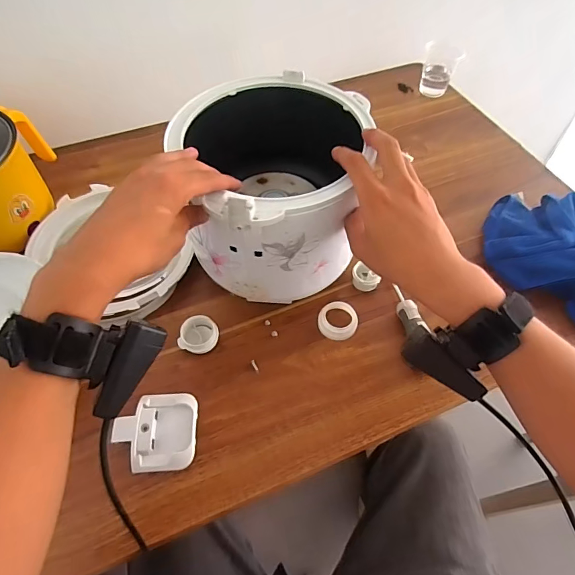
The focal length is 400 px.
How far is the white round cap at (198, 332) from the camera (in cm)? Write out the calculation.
Edge pixels: (177, 338), (219, 338)
Physical size ≈ 4.7 cm
Size in the image = 219 - 177 = 42 px
Distance from the camera = focal length * physical size / size in the image = 400 * 4.7 / 42 = 44.8 cm
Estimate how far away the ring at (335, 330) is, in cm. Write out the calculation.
Edge pixels: (317, 321), (358, 321)
Physical size ≈ 4.8 cm
Size in the image = 358 - 317 = 41 px
Distance from the camera = focal length * physical size / size in the image = 400 * 4.8 / 41 = 46.8 cm
